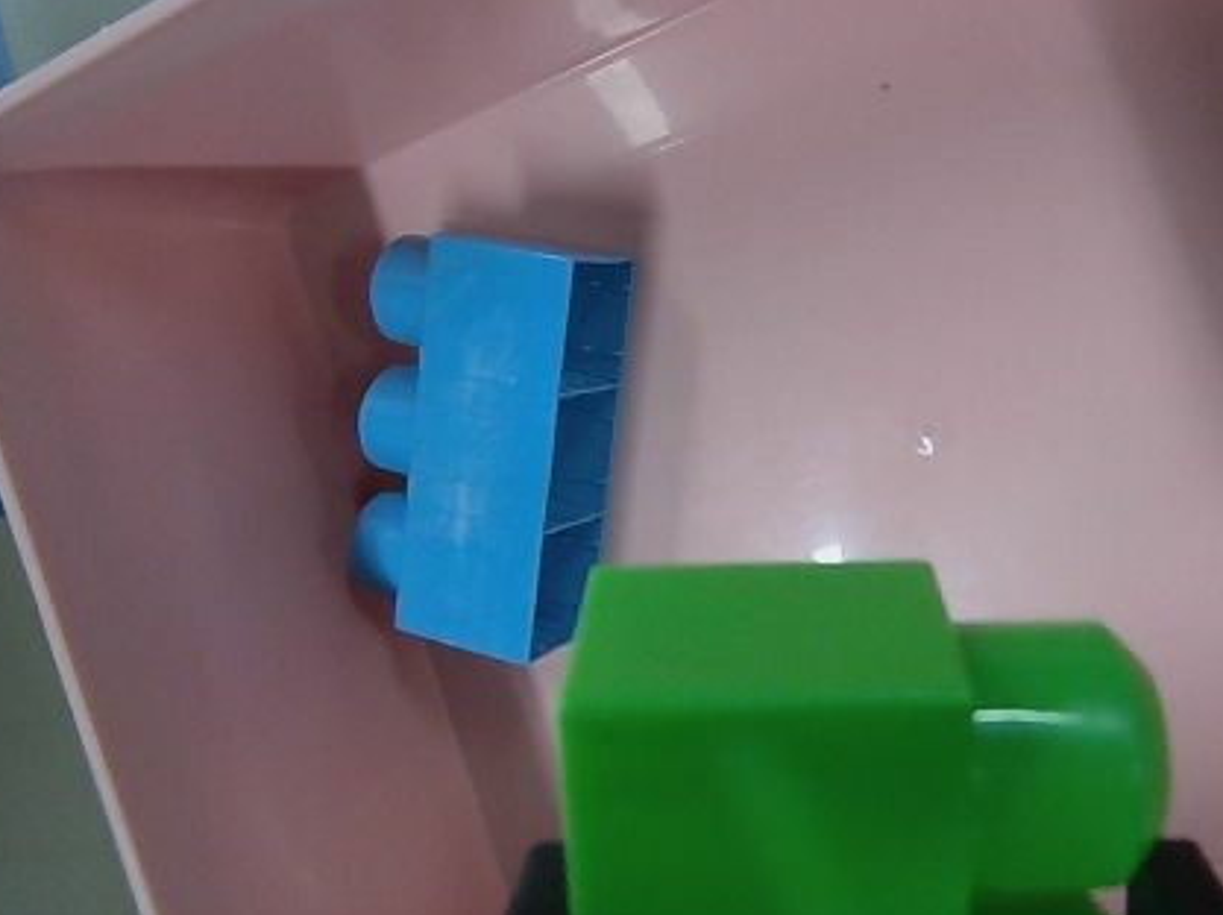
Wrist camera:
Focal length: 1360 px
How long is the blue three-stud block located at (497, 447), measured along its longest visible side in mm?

94 millimeters

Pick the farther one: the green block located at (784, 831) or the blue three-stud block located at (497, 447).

The blue three-stud block

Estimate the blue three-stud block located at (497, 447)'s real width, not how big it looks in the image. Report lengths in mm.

60 millimeters

